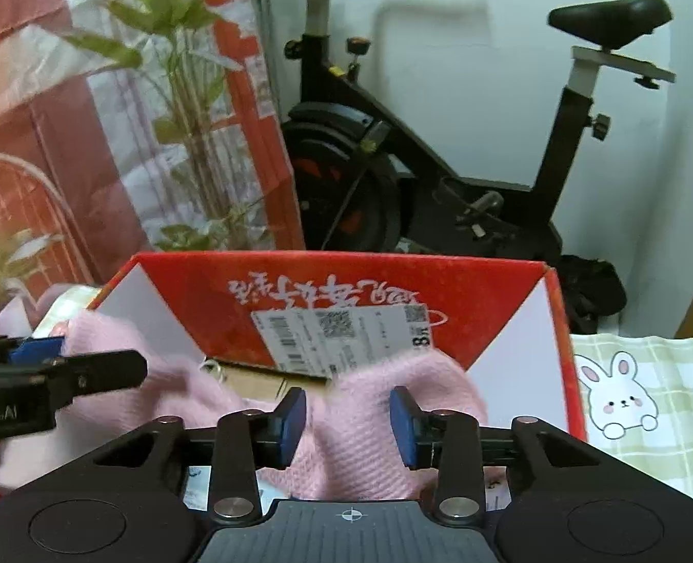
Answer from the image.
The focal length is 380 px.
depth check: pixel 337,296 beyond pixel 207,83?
no
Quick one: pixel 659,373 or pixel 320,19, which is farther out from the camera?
pixel 320,19
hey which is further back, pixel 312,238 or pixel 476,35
pixel 312,238
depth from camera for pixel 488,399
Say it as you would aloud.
twenty-one centimetres
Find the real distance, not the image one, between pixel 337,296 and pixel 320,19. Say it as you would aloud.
seventy-eight centimetres
